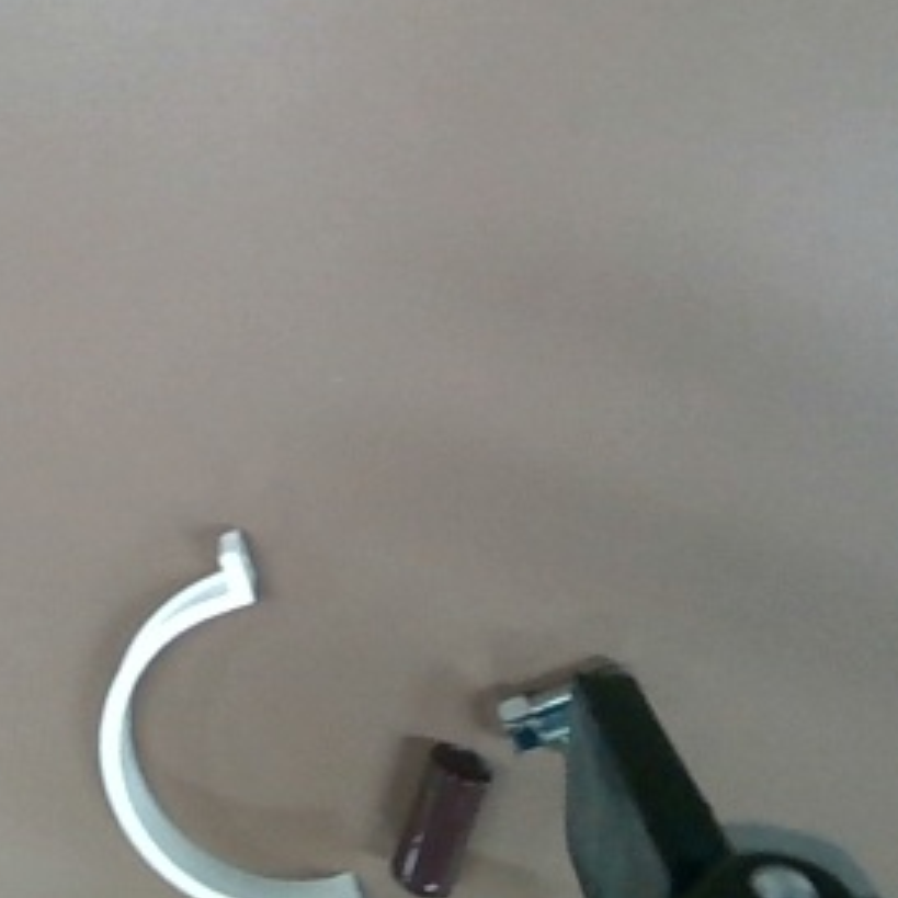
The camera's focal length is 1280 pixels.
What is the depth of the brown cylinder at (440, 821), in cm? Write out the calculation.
Physical span ≈ 6.8 cm
Endpoints: (416, 894), (466, 748)
Apparent span = √((466 − 416)² + (894 − 748)²) = 154 px
Depth = focal length × physical span / apparent span = 1280 × 6.8 / 154 = 56.5 cm
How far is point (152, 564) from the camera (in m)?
0.58
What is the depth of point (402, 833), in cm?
58.9
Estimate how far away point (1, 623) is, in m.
0.59
